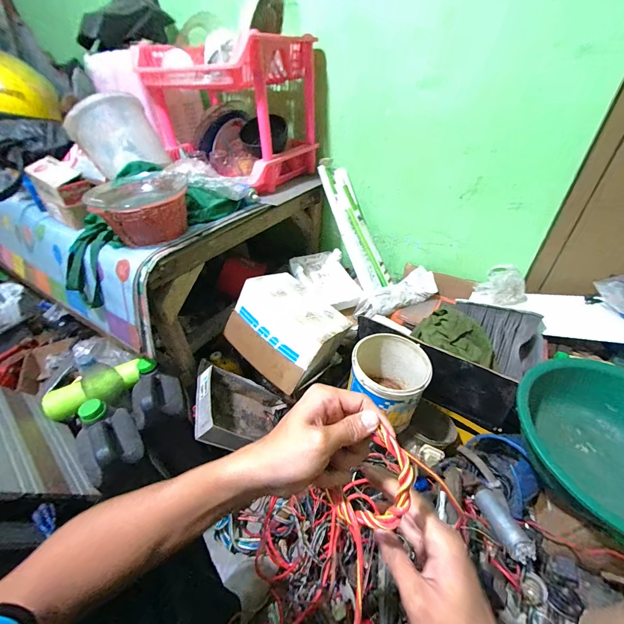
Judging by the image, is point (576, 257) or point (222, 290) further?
point (222, 290)

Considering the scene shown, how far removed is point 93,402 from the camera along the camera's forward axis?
0.676 metres

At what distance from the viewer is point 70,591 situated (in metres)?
0.231

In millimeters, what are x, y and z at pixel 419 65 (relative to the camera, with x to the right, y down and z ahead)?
(285, -652, 777)

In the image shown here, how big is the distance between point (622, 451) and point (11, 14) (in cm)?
247.8

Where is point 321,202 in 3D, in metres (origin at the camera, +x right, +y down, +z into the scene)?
(0.036, -0.404, 1.078)

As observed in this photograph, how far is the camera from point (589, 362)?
0.691 m

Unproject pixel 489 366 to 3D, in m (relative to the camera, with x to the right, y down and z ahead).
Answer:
(0.456, 0.139, 0.753)

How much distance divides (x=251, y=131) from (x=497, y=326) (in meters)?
0.925

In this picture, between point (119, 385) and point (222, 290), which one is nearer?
point (119, 385)

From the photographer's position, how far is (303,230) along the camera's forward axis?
1101 millimetres

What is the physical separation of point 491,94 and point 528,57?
88 mm

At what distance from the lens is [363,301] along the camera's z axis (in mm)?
977

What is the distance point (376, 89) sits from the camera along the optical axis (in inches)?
32.93

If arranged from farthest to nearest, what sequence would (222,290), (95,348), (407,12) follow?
(222,290) > (95,348) > (407,12)

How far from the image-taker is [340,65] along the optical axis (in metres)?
0.836

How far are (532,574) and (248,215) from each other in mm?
1041

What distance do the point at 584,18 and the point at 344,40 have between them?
0.530 meters

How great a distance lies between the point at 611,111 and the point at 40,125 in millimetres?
1340

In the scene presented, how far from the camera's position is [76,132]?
0.721 metres

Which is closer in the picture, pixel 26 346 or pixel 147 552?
pixel 147 552

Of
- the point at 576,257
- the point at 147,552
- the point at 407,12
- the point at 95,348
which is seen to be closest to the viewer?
the point at 147,552

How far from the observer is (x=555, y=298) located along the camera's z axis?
0.807 metres
